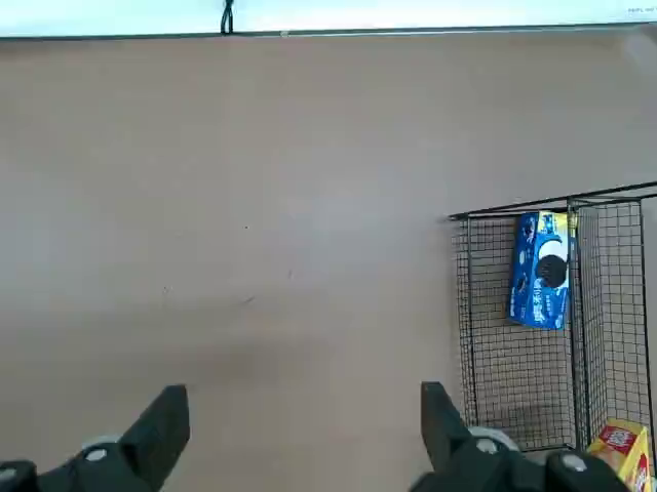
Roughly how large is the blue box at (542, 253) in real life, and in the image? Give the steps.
Actual size ≈ 17.3 cm
Edge pixels: (536, 326), (546, 211)
Size in the image = √((546 - 536)² + (326 - 211)²) = 115 px
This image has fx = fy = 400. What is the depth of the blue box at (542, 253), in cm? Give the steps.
Depth = focal length · actual size / size in the image = 400 · 17.3 / 115 = 60.2 cm
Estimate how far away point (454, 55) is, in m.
0.645
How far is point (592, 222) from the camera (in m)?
0.664
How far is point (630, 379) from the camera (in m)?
0.666
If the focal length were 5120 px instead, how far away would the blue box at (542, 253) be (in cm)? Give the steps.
Depth = focal length · actual size / size in the image = 5120 · 17.3 / 115 = 770.2 cm
